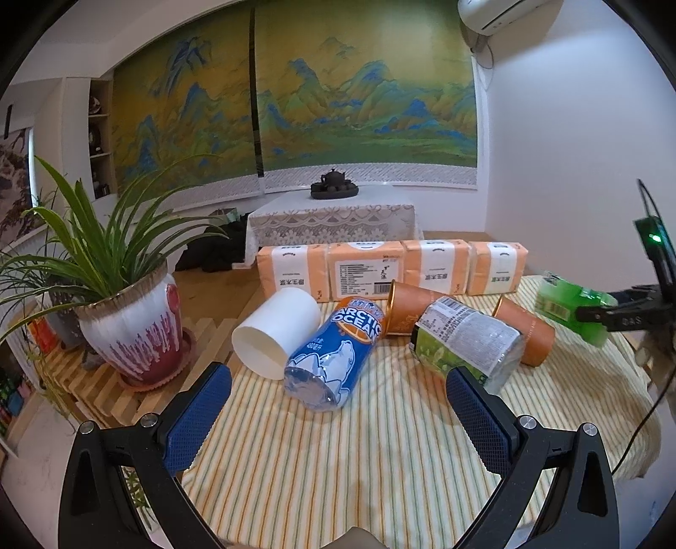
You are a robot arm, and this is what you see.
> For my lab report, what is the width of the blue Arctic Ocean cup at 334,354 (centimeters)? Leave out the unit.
6
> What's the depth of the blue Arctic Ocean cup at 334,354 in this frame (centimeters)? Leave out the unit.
22
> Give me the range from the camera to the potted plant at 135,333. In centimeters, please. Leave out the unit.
22
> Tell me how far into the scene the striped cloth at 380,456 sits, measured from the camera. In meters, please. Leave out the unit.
0.18
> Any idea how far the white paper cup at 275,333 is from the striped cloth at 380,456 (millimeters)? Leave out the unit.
149
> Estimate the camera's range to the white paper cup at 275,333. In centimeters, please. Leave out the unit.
24
